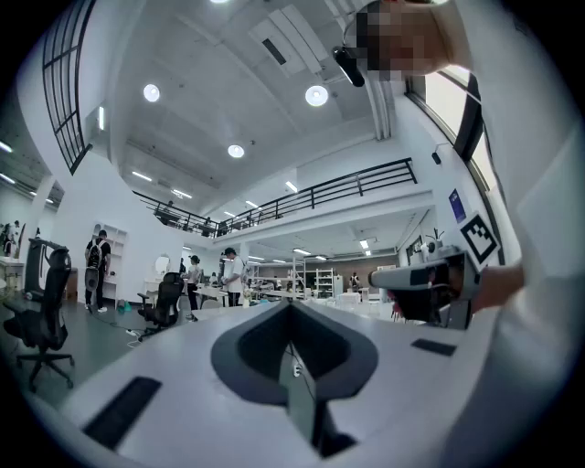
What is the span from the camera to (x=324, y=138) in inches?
157.19

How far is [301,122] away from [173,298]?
18.877 ft

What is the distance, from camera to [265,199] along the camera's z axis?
786.3 cm

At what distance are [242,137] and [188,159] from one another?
2.966 meters

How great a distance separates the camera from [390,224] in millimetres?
3699

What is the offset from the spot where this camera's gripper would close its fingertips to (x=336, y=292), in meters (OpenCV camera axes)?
(2.578, 3.324, 7.285)

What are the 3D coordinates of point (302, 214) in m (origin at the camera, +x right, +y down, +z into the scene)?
(0.262, -0.522, 3.522)

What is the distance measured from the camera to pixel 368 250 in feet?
20.436

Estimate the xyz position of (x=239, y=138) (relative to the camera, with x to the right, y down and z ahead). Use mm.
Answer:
(-2029, -3696, 4480)

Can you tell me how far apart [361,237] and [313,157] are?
3.179 metres

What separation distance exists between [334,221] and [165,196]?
9.858 meters

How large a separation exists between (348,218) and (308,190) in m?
1.570

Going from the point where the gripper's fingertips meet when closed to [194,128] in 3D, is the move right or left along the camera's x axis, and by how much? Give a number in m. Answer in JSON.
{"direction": "left", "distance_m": 3.655}

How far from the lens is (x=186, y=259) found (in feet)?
18.722

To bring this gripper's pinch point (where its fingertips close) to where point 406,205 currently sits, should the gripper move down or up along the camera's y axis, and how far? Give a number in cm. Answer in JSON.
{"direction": "up", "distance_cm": 65.1}

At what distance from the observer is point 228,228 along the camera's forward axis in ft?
20.704

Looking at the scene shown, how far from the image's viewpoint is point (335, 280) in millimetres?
7581

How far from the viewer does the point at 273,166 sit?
16.376 feet

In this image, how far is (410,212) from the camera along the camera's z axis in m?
2.412

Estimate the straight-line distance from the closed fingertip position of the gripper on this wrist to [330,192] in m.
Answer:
3.834

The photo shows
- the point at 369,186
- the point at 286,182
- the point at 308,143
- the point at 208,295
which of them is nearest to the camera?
the point at 208,295

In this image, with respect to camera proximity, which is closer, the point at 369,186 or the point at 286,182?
the point at 369,186

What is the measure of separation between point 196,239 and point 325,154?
6092mm

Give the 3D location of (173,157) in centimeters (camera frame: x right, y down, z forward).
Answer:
(-551.8, -358.4, 473.3)

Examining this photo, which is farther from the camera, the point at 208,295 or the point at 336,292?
the point at 336,292

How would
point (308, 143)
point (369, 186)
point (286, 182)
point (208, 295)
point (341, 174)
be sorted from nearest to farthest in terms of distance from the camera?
point (208, 295) → point (369, 186) → point (341, 174) → point (308, 143) → point (286, 182)

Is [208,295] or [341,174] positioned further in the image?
[341,174]
